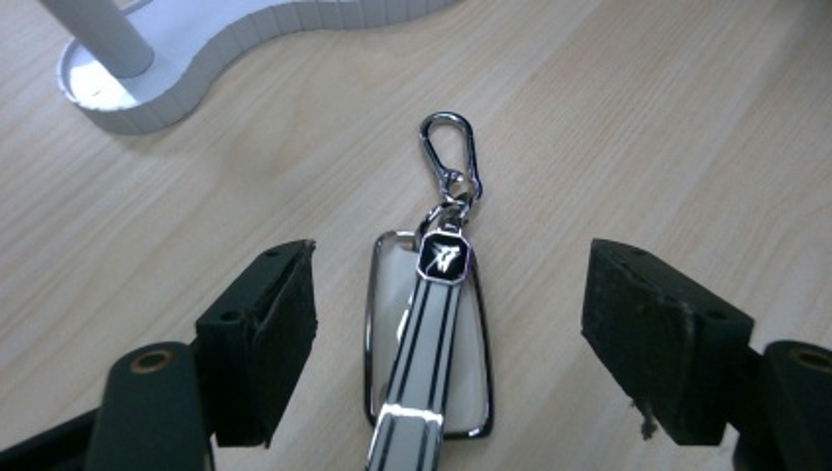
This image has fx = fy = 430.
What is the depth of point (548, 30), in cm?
20.2
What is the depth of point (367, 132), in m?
0.180
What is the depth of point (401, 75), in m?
0.191
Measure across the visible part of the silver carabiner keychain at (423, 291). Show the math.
Physical size: about 3.7 cm
Edges: (369, 291), (479, 291)
Size in the image = 479 - 369 = 110 px
